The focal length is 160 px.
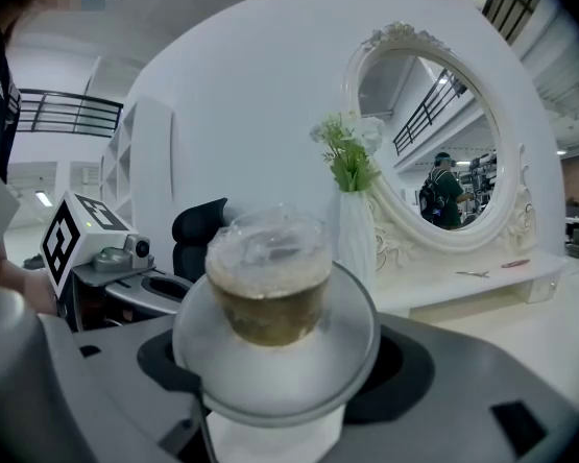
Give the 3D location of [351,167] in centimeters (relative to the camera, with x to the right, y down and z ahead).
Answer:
(11.1, -11.5, 26.2)

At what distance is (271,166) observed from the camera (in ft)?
1.73

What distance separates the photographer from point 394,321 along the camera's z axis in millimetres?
73

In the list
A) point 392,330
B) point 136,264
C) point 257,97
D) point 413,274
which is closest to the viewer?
point 392,330

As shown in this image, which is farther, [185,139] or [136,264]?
[185,139]

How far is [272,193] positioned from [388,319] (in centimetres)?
51.1

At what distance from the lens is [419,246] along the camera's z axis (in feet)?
1.06

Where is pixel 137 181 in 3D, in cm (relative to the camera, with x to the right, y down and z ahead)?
(-76.9, -25.0, 57.8)

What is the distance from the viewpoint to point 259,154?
539mm

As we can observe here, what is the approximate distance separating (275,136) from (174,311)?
573 millimetres

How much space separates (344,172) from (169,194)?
942mm

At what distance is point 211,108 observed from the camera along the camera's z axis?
60.0 centimetres

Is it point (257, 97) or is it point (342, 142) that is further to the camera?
point (257, 97)

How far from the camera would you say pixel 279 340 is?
0.07 m

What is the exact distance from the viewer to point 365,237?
27.5cm

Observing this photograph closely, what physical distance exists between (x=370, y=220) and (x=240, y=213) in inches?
18.81

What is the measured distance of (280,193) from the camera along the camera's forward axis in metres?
0.53
